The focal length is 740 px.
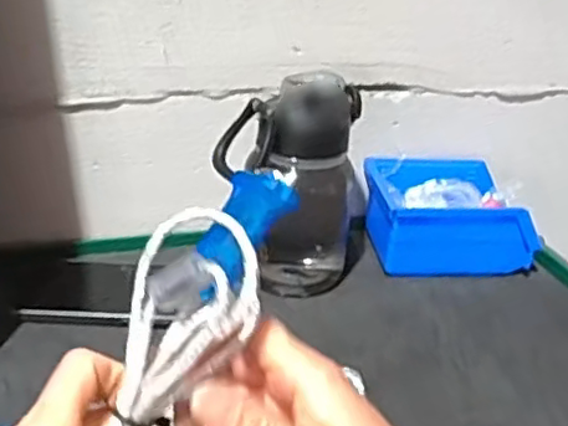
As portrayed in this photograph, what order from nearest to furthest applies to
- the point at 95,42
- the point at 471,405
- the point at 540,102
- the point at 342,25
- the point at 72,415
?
the point at 72,415, the point at 471,405, the point at 95,42, the point at 342,25, the point at 540,102

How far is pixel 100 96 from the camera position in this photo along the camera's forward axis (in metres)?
0.593

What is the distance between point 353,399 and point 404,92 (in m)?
0.418

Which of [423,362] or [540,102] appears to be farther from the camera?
[540,102]

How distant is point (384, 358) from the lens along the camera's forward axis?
0.537 m

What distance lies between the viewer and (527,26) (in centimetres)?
68.7

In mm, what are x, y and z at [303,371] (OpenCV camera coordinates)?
(8, 66, 306)

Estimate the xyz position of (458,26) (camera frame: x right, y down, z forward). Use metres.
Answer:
(0.157, -0.168, 0.664)

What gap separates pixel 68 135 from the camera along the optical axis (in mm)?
600

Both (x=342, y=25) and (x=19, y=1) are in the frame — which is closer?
(x=19, y=1)

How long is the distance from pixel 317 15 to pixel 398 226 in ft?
0.622

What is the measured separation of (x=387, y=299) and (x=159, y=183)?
21.8cm

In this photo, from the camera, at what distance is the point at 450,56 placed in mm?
674

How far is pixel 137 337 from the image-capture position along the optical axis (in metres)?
0.303

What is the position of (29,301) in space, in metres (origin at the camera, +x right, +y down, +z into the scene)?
(-0.192, 0.066, 0.553)

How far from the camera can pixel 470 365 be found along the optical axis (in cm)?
53.5

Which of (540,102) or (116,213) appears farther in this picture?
(540,102)

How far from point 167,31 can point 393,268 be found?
272 mm

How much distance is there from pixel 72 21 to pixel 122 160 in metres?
0.121

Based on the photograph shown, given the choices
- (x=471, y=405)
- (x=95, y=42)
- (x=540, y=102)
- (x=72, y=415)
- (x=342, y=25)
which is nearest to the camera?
(x=72, y=415)

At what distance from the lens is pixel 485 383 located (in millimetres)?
519

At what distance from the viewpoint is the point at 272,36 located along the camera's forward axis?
0.611 m

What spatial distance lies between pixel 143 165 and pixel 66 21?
0.133 meters
